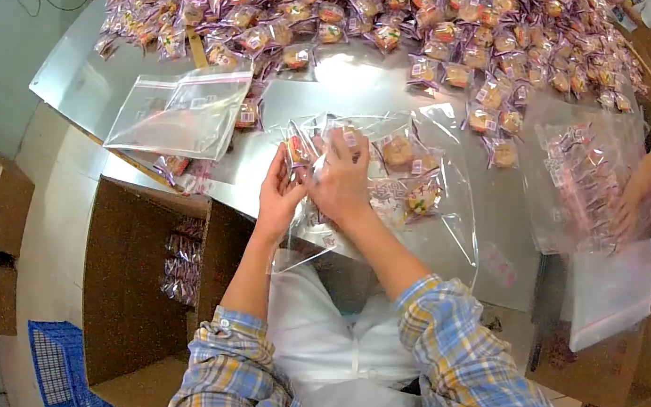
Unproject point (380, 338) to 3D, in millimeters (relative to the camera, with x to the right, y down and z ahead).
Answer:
(101, 268, 522)

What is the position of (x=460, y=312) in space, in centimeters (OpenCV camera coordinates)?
(15.6, 13.4, 30.0)

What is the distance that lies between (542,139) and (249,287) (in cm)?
69.2

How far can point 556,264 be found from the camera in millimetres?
455

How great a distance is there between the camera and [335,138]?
18.25 inches

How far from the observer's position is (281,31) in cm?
57.0

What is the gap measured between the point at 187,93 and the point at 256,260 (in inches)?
16.76

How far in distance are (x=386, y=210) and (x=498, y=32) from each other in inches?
20.41

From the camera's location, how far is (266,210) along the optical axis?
441 mm

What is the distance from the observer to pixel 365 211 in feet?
1.457

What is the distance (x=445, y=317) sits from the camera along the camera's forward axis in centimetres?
29.9

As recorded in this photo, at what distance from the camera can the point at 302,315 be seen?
1.715 feet

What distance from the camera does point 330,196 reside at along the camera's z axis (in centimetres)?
43.6

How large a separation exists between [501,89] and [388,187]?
13.94 inches

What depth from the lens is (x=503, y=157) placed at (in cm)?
50.1

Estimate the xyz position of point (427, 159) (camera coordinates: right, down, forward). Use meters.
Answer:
(0.182, -0.077, 0.493)
